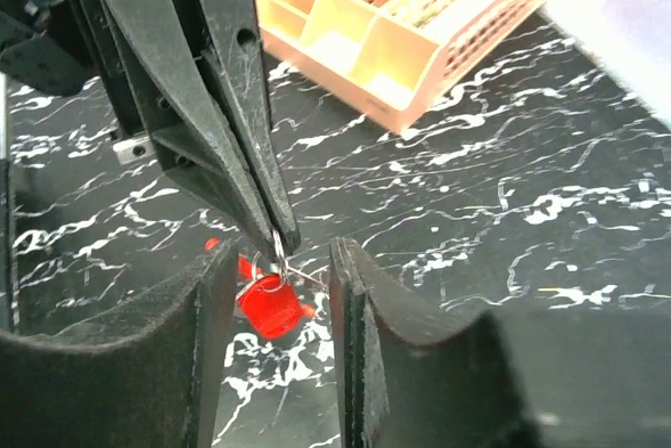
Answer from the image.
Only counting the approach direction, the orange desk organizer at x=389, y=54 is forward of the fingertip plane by 36.5 centimeters.
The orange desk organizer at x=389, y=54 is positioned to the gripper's right.
